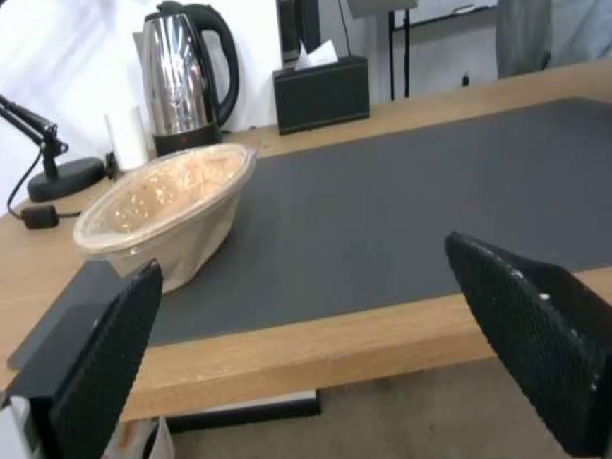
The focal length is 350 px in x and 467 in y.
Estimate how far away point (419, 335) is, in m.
0.224
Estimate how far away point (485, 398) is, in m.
1.078
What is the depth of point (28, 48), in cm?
81.0
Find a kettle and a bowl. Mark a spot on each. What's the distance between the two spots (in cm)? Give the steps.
Kettle: at (187, 115), depth ≈ 71.1 cm
Bowl: at (168, 189), depth ≈ 40.8 cm
Offset in the image plane ≈ 14.9 cm
Depth offset = 71.1 - 40.8 = 30.3 cm
Straight-line distance = √(offset in the image plane² + depth offset²) = √(14.9² + 30.3²) = 33.8 cm
